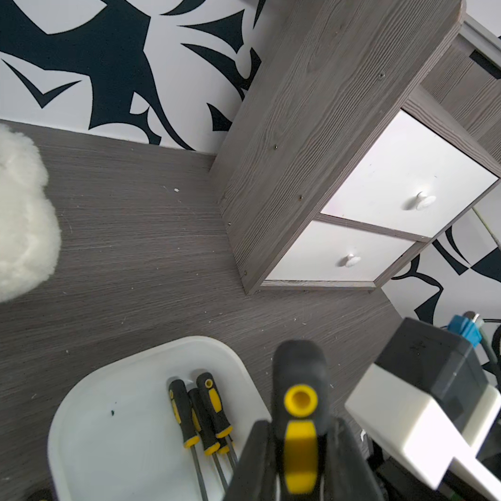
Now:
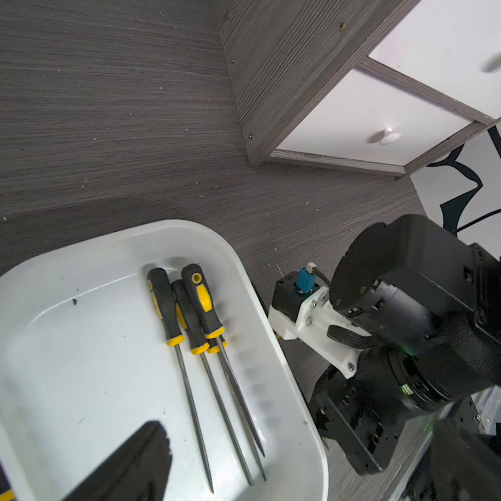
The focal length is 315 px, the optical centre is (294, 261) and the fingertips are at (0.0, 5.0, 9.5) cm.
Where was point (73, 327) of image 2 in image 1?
[111, 434]
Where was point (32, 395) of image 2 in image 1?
[77, 495]
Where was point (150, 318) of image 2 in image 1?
[171, 423]
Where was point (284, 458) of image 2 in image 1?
out of view
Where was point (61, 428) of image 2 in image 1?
out of view
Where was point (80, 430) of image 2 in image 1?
out of view
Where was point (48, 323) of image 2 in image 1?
[92, 431]
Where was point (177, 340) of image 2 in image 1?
[192, 441]
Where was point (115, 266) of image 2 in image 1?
[145, 380]
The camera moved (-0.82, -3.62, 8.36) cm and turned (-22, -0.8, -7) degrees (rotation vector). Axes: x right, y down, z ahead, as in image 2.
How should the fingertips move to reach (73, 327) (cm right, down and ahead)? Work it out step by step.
In image 1: (111, 434)
Lens distortion: small
With the camera's turn undone = (111, 434) rotated by (22, 0.8, 7) degrees = (125, 278)
Disparity in x = 125 - 73 = 52 px
Pixels from centre = 125 - 294 = -169 px
Depth = (focal length * move right - pixels from centre * move ahead) / disparity = (315 * (-0.82) - (-169) * 8.36) / 52 = (-258.3 - (-1412.84)) / 52 = 1154.54 / 52 = 22.2 cm
Right of the camera ~ -15.6 cm
Down from the camera ~ 4.4 cm
Offset = (right, down, depth) - fingertips = (-15.6, 4.4, 22.2) - (0.0, 5.0, 9.5) = (-15.6, -0.6, 12.7) cm
If I closed now, would that point be between the fingertips? no
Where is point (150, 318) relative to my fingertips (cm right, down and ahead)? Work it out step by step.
In image 1: (171, 423)
Lens distortion: small, but non-square pixels can throw off triangulation
Depth ~ 25.8 cm
Right of the camera ~ -11.8 cm
Down from the camera ~ 4.4 cm
Offset = (right, down, depth) - fingertips = (-11.8, 4.4, 25.8) - (0.0, 5.0, 9.5) = (-11.8, -0.6, 16.3) cm
If I closed now, would that point be between the fingertips? no
